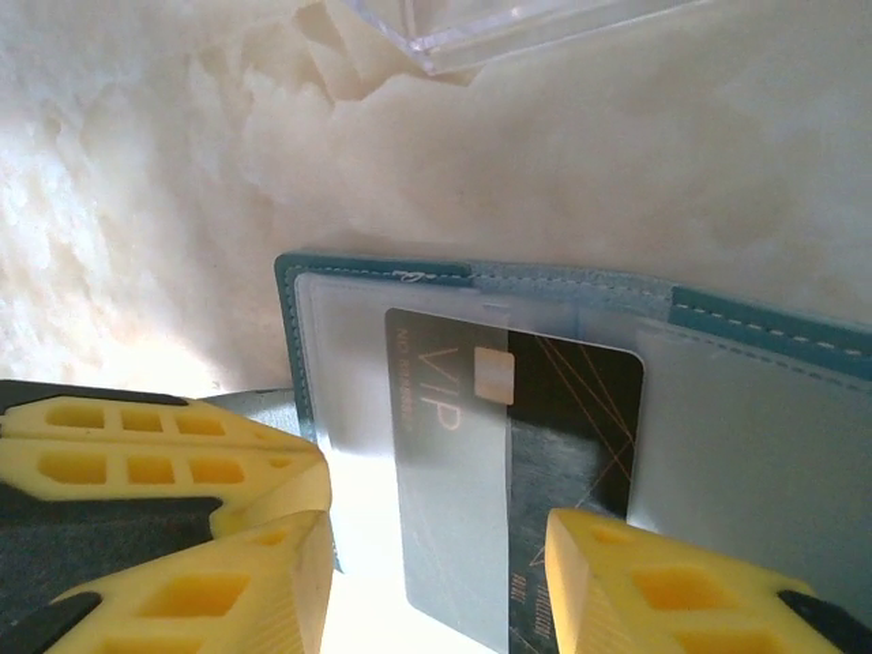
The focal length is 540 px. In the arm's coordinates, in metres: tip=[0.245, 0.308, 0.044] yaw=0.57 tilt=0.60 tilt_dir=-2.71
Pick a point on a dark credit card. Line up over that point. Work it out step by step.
Dark credit card: pixel (545, 409)
Where the gripper would land: (512, 457)
Error right in the picture ≈ 0.006 m
Error up in the picture ≈ 0.013 m
Picture right, in the arm's axes = (cos(yaw), sin(yaw)) = (cos(0.57), sin(0.57)) = (0.842, 0.540)
Picture up, in the arm's axes = (-sin(yaw), cos(yaw)) = (-0.540, 0.842)
Move = error right × picture right + error up × picture up = 0.006 × (0.842, 0.540) + 0.013 × (-0.540, 0.842) = (-0.002, 0.014) m
New position = tip + move = (0.245, 0.308) + (-0.002, 0.014) = (0.243, 0.322) m
Length of the move = √((-0.002)² + 0.014²) = 0.014 m
Lined up already (within 0.02 m)? 0.014 < 0.02, so yes
